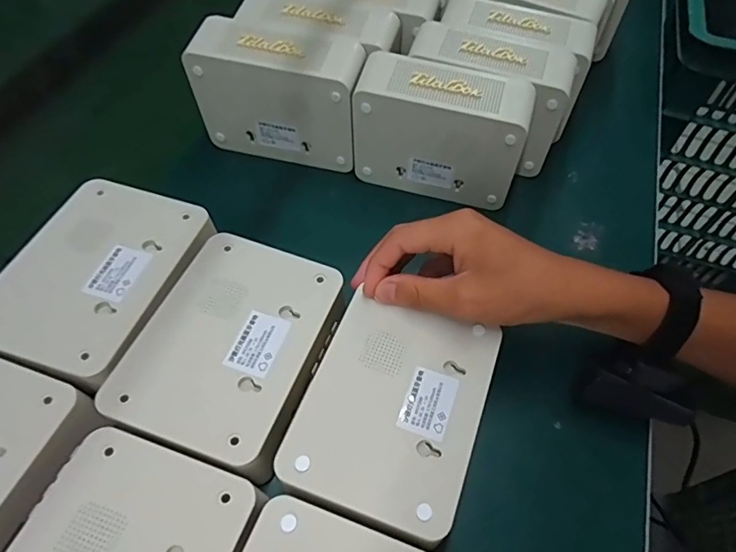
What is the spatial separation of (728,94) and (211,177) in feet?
1.866

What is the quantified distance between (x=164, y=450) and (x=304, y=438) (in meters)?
0.077

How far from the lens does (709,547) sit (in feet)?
2.594

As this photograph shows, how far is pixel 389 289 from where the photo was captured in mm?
320

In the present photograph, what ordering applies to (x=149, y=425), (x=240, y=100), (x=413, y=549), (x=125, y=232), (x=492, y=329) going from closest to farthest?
1. (x=413, y=549)
2. (x=149, y=425)
3. (x=492, y=329)
4. (x=125, y=232)
5. (x=240, y=100)

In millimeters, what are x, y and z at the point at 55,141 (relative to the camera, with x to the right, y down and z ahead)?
(-316, -136, 523)

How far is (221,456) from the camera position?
278mm

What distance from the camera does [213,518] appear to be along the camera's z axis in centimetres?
26.1

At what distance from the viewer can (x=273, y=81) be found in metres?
0.395

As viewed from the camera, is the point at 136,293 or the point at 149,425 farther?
the point at 136,293

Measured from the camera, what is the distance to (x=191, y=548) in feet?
0.831

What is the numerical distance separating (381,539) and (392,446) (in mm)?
47

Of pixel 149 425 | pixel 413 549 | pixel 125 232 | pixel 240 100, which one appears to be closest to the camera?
pixel 413 549

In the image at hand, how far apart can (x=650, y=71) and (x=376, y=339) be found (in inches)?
19.07

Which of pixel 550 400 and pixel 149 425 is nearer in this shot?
pixel 149 425

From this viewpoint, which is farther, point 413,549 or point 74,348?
point 74,348

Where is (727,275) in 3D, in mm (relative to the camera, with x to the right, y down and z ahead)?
(561, -1, 721)

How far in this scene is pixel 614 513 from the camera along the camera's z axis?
0.307 metres

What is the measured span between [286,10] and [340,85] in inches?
3.95

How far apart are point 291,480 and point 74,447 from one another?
12.1 centimetres

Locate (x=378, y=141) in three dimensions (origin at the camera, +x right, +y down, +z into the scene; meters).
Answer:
(0.010, -0.114, 0.417)

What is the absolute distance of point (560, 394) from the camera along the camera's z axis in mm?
342

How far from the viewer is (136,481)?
0.272 m
